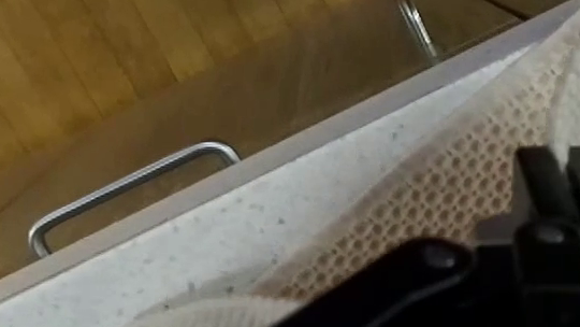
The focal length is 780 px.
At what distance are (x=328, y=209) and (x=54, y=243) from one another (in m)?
0.20

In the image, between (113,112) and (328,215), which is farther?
(113,112)

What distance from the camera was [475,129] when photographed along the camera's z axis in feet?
0.78

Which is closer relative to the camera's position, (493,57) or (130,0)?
(493,57)

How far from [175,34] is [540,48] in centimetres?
91.6

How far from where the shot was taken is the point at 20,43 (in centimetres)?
112.5

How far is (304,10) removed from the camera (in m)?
1.09

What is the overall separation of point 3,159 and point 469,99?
1.03 m

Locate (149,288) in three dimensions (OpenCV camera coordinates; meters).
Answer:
(-0.044, 0.040, 0.269)

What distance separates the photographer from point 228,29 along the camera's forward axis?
1.10 metres

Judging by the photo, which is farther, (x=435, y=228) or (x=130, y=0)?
(x=130, y=0)

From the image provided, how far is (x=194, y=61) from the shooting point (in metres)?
1.12

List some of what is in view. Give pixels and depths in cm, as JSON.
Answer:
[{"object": "cloth", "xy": [440, 195], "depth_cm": 23.9}]

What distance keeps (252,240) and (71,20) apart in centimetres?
92.1

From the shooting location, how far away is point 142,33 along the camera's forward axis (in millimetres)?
1110

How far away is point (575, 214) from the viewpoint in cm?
13.1

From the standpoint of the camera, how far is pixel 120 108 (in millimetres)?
1142

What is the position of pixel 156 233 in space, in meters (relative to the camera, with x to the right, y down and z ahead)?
(-0.042, 0.022, 0.264)
